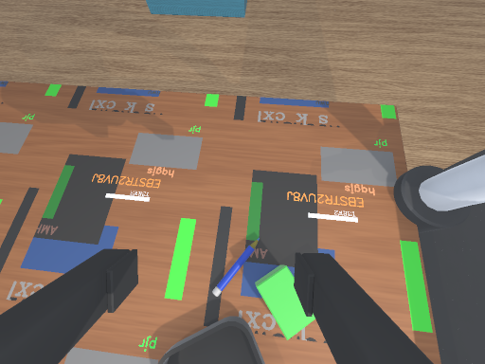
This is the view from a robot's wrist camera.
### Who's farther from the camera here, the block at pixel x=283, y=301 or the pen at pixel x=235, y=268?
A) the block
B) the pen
B)

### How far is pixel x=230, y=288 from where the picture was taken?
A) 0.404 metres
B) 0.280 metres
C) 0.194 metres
B)

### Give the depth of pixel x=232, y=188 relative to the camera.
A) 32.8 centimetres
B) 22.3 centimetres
A)

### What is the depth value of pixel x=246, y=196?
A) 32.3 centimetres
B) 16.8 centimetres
A)

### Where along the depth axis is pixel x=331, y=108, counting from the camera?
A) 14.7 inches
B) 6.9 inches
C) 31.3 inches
A)

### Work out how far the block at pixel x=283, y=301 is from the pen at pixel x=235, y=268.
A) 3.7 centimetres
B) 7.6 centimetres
B)

